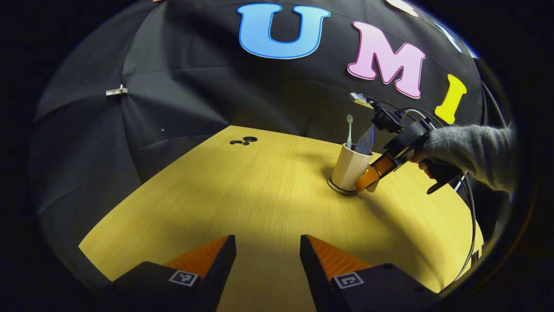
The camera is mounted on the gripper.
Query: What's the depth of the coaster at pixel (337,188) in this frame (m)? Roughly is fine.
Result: ~0.36 m
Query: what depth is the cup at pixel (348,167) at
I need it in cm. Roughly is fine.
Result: ~33 cm
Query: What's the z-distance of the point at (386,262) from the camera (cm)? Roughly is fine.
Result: ~17 cm
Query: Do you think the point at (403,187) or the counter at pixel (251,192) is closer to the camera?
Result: the counter at pixel (251,192)
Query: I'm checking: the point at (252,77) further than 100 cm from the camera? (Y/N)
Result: N
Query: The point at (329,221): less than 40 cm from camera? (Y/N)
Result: Y
